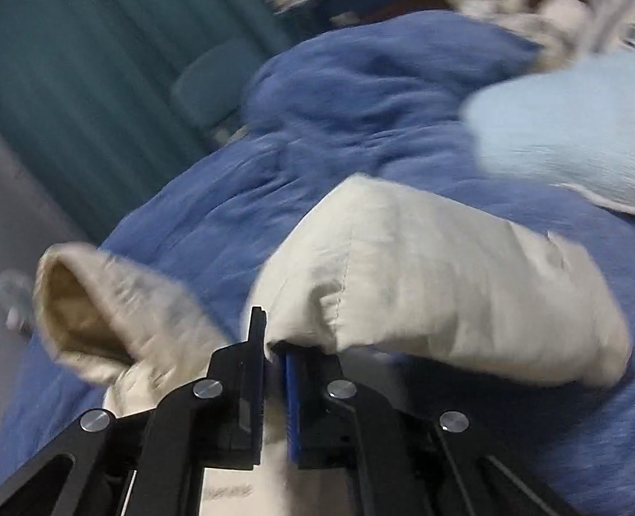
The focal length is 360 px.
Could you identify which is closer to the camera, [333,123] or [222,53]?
[333,123]

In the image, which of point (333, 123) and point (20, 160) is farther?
point (20, 160)

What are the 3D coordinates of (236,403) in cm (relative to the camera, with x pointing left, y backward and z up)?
(1.8, -7.7, -3.4)

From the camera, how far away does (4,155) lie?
175.9 centimetres

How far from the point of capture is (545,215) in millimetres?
286

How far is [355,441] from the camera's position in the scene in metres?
0.064

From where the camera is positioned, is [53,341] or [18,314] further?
[18,314]

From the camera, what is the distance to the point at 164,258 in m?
0.716

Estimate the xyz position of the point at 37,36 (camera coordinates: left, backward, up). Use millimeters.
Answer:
(1709, -1414, 1366)

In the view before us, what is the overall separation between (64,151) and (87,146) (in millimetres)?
186

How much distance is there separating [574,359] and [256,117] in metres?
0.761

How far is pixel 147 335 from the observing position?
370 mm

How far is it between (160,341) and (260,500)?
20.8 cm

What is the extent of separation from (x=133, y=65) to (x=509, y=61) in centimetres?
201.5

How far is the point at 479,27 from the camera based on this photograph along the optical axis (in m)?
0.500

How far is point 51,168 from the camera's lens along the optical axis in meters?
1.906

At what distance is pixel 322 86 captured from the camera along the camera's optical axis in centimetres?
59.2
